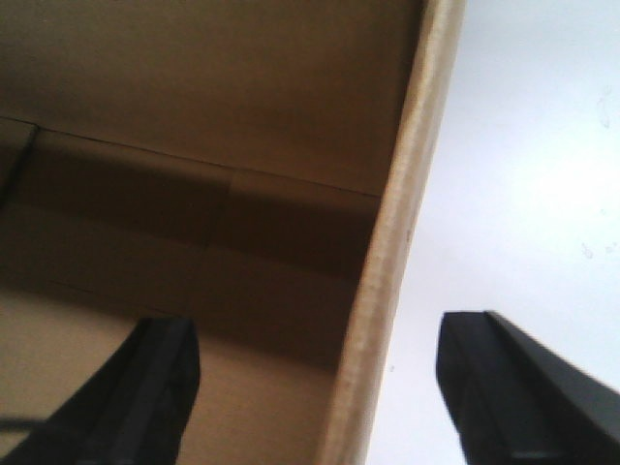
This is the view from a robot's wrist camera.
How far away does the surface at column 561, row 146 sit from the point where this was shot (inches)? About 16.0 in.
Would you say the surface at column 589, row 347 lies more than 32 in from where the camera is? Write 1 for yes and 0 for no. 0
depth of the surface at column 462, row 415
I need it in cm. Roughly 9.8 cm from the viewpoint.
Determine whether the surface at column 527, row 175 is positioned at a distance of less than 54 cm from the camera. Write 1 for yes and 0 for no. 1
